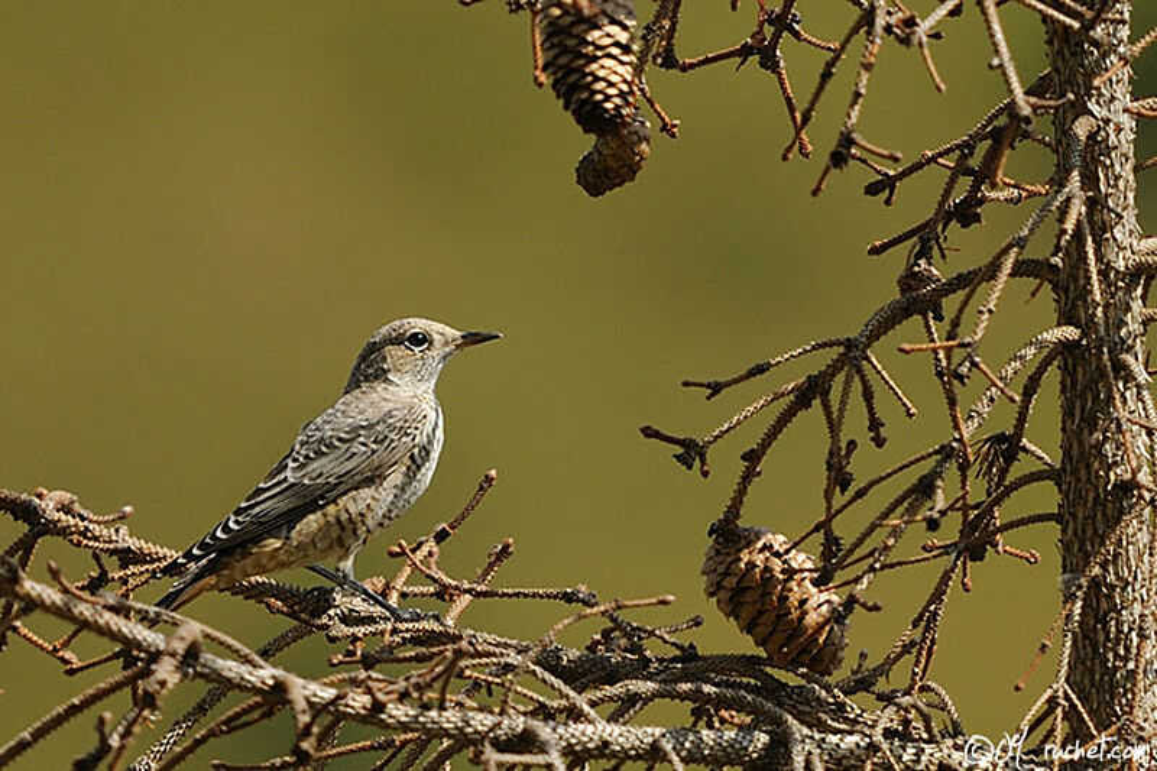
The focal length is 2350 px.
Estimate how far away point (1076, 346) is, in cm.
90.6
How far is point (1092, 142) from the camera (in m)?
0.90
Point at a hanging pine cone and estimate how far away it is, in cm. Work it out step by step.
Pixel: (775, 598)
Edges: (716, 534), (838, 666)
Apparent span = √((838 − 716)² + (666 − 534)²) = 180 px
Real span ≈ 7.2 cm
Distance from the camera = focal length × real span / apparent span = 2350 × 7.2 / 180 = 94.0 cm
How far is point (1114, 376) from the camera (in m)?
0.90
